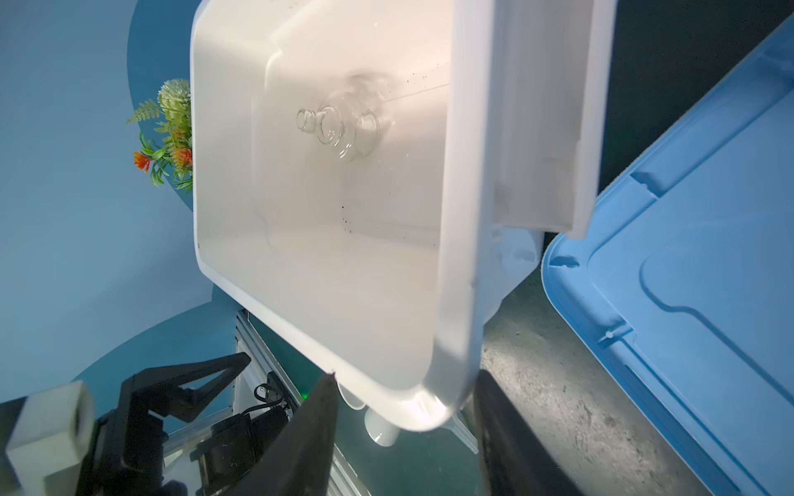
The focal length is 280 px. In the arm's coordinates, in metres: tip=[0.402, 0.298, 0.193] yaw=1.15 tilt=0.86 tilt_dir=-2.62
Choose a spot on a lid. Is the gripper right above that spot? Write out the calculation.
Lid: at (671, 290)
Going straight down, the gripper lands at: (413, 376)
Offset right in the picture ≈ 0.073 m
Offset up in the picture ≈ 0.013 m
Picture right, in the arm's axes = (cos(yaw), sin(yaw)) = (cos(1.15), sin(1.15)) = (0.408, 0.913)
Picture up, in the arm's axes = (-sin(yaw), cos(yaw)) = (-0.913, 0.408)
Move = offset right * picture right + offset up * picture up = 0.073 * (0.408, 0.913) + 0.013 * (-0.913, 0.408) = (0.018, 0.072) m
Target = tip + move = (0.402, 0.298) + (0.018, 0.072) = (0.420, 0.370) m
Length of the move = sqrt(0.018^2 + 0.072^2) = 0.074 m
Lined up (within 0.02 m)? 0.074 >= 0.02, so no
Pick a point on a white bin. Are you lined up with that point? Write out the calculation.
White bin: at (475, 145)
Going straight down, the gripper lands at: (413, 376)
Offset right in the picture ≈ 0.027 m
Offset up in the picture ≈ 0.072 m
Picture right, in the arm's axes = (cos(yaw), sin(yaw)) = (cos(1.15), sin(1.15)) = (0.408, 0.913)
Picture up, in the arm's axes = (-sin(yaw), cos(yaw)) = (-0.913, 0.408)
Move = offset right * picture right + offset up * picture up = 0.027 * (0.408, 0.913) + 0.072 * (-0.913, 0.408) = (-0.055, 0.054) m
Target = tip + move = (0.402, 0.298) + (-0.055, 0.054) = (0.347, 0.352) m
Length of the move = sqrt((-0.055)^2 + 0.054^2) = 0.077 m
Lined up (within 0.02 m)? 0.077 >= 0.02, so no
